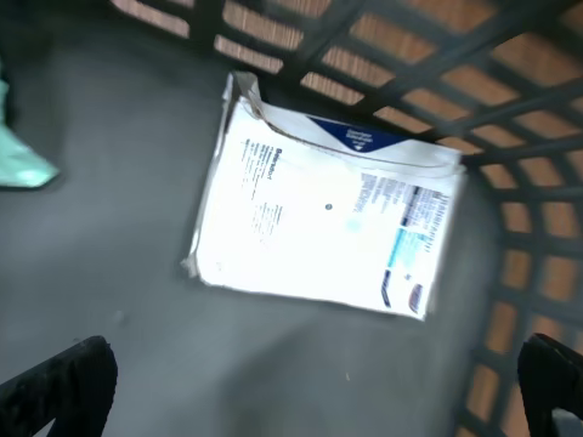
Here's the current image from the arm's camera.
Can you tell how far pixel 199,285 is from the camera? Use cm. Pixel 199,285 sits about 17.7 centimeters away.
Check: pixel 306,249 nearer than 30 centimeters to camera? Yep
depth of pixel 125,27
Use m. It's roughly 0.163 meters from the lens.
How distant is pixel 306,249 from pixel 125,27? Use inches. Just about 4.6 inches.
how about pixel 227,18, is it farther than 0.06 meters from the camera Yep
